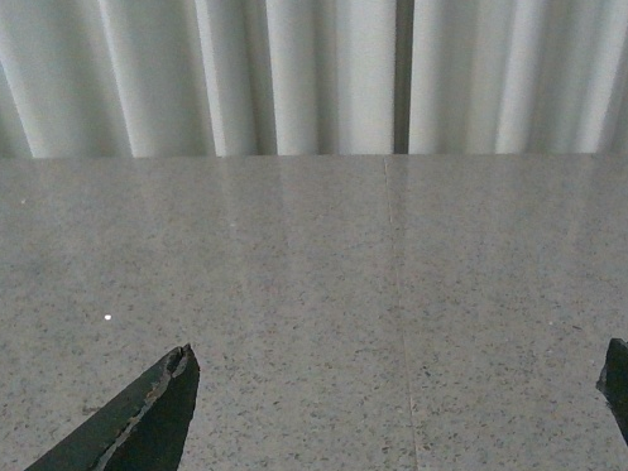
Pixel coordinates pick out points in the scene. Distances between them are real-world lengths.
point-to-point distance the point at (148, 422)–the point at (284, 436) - 215 millimeters
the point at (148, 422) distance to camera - 80 millimeters
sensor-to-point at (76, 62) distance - 663 millimeters
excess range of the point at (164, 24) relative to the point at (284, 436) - 357 millimeters
